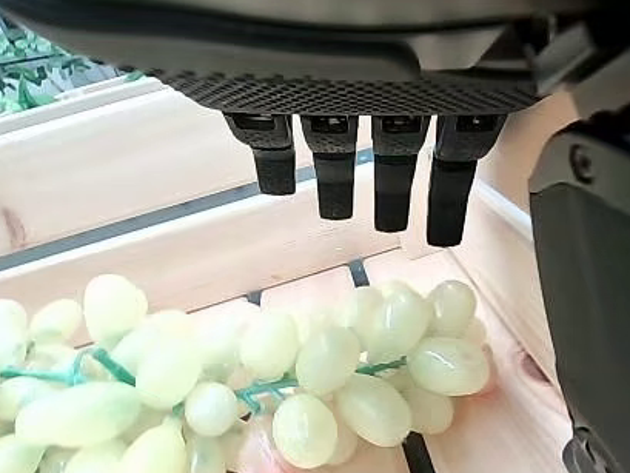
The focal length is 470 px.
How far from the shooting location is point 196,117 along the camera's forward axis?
26.8 centimetres

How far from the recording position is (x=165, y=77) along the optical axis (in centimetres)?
6.9

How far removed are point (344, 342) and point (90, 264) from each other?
0.650 feet

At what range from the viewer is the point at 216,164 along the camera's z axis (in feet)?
0.912

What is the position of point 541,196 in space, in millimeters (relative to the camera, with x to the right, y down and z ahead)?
(35, -6, 70)

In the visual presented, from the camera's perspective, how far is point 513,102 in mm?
71

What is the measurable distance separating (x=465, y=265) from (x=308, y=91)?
202 millimetres

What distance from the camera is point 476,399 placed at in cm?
18.5

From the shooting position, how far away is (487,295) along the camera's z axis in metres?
0.227

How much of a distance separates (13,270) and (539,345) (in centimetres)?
29.4

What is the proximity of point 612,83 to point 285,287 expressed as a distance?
0.836 feet

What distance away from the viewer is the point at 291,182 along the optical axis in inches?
5.90

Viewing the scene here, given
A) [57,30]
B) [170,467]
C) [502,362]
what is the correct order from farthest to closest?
[502,362]
[170,467]
[57,30]

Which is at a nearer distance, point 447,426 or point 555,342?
point 555,342

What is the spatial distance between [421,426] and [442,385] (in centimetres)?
1.9

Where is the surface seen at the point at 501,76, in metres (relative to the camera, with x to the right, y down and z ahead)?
(0.025, -0.022, 0.063)

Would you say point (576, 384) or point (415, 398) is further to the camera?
point (415, 398)

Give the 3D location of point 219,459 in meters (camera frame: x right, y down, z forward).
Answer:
(-0.034, 0.079, 0.167)

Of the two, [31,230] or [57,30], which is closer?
[57,30]

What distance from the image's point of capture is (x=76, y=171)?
10.91 inches

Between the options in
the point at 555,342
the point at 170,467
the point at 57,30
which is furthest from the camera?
the point at 170,467

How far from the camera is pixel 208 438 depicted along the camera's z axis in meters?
0.168

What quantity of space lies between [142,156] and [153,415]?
15.3 cm
